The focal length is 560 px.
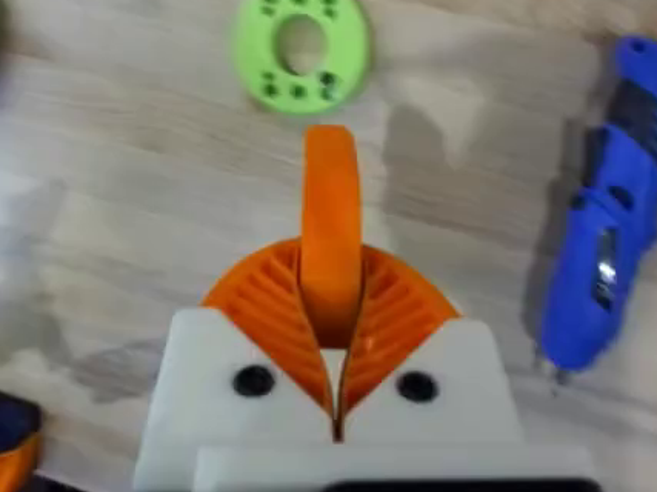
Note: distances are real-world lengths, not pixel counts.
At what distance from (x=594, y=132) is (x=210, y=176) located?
0.259m

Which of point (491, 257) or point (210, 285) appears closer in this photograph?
point (491, 257)

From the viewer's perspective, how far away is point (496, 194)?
38.1 centimetres

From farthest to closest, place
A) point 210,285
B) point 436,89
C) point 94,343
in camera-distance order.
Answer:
point 94,343 → point 210,285 → point 436,89

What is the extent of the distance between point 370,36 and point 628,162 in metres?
0.177

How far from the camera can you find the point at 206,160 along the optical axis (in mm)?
409

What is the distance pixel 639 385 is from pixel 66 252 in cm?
43.8

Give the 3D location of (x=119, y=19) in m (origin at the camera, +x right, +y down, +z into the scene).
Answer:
(-0.147, -0.160, 0.392)

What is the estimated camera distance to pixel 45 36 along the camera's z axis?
1.326ft

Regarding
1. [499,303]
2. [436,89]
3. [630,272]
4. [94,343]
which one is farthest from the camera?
[94,343]

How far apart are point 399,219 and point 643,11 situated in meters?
0.197

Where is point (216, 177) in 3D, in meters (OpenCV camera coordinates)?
(-0.082, -0.050, 0.411)

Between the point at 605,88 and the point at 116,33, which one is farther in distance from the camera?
the point at 116,33

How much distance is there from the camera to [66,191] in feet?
1.426

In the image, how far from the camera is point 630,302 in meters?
0.383

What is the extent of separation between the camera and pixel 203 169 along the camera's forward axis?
0.411m

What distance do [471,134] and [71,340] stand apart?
0.357 meters

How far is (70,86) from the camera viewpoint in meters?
0.412

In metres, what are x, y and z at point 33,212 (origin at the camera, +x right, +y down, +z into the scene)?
(-0.234, -0.026, 0.444)

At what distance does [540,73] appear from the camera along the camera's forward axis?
0.358 meters

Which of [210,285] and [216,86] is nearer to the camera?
[216,86]

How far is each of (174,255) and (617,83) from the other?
12.98 inches

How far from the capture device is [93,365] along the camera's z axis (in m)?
0.471
